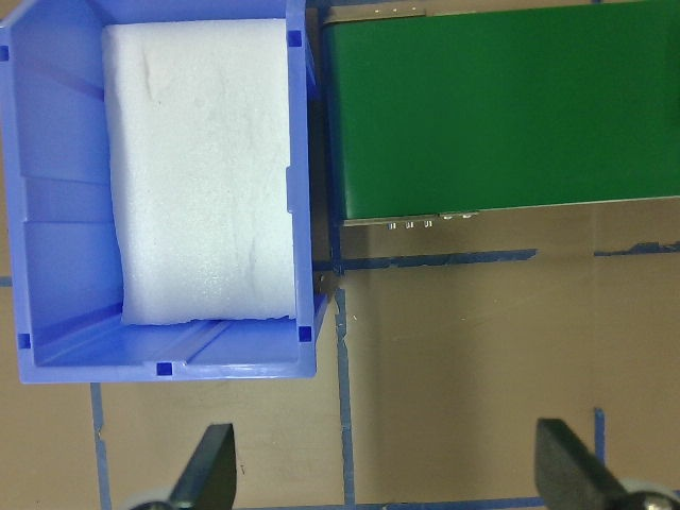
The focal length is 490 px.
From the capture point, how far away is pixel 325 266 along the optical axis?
17.70 inches

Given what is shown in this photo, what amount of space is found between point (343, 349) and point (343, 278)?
6.6 centimetres

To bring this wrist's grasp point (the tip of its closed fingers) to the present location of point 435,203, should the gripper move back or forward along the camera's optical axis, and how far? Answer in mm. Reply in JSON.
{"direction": "forward", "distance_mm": 225}

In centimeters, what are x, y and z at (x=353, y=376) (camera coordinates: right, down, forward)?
(0.8, 11.4, 45.9)

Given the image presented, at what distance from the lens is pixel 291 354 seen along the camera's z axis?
0.350m

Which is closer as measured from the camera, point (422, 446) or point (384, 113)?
point (384, 113)

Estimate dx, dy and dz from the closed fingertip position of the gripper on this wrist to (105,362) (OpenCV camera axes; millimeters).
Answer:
(-178, 17, 182)

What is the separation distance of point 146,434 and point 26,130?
0.290 meters

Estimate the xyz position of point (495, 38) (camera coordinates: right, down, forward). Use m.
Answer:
(0.115, -0.164, 0.373)

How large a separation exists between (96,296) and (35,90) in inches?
6.44

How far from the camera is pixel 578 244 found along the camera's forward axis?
0.443 metres

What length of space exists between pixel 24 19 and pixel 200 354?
26.4 cm

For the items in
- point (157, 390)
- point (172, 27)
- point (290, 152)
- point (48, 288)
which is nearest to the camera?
point (290, 152)

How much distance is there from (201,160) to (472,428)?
34.8cm

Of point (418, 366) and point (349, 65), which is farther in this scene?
point (418, 366)

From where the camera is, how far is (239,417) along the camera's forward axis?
465 mm

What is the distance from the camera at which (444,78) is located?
1.238 ft

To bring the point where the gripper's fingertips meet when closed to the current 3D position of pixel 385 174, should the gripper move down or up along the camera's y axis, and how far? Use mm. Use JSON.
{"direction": "up", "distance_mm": 121}

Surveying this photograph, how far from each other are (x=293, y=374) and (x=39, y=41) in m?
0.300

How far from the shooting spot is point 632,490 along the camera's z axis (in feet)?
1.525

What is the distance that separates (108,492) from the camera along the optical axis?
47.4 cm

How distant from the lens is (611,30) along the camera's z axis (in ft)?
1.213

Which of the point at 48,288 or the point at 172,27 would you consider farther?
the point at 172,27

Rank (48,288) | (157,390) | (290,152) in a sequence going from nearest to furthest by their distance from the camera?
(290,152) → (48,288) → (157,390)

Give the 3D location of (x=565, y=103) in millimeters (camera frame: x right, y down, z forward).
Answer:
(169, -115, 376)

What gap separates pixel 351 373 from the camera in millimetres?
459

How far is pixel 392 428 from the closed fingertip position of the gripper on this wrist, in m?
0.322
